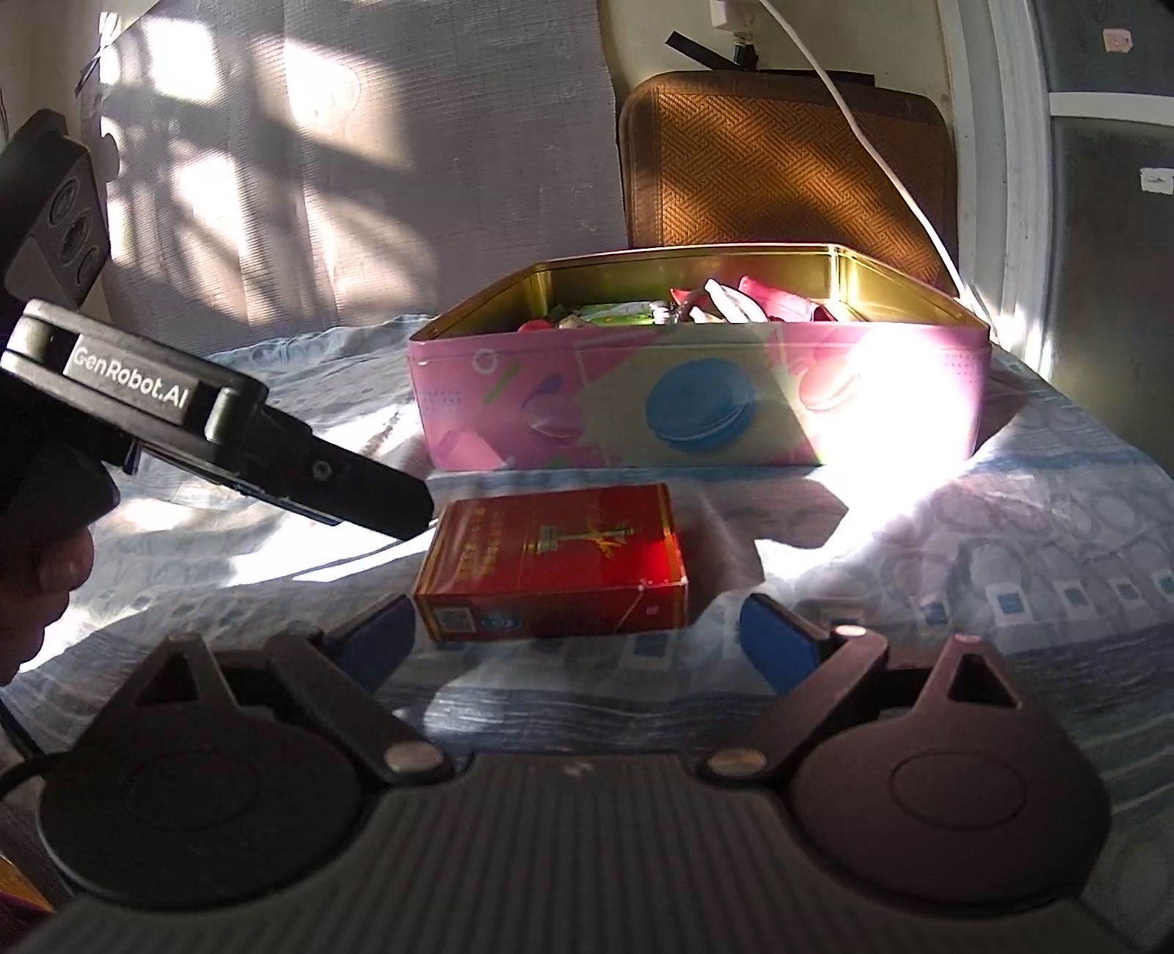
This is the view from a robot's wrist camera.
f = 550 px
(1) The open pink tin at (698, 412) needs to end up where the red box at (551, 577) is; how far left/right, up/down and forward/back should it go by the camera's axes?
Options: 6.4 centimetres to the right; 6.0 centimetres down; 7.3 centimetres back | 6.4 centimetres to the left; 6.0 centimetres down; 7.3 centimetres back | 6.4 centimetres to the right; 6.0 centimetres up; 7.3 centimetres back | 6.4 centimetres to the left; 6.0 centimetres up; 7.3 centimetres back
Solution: 6.4 centimetres to the left; 6.0 centimetres down; 7.3 centimetres back
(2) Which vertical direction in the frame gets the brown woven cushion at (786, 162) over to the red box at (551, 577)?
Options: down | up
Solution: down
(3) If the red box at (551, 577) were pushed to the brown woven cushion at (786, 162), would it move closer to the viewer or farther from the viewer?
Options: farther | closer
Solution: farther
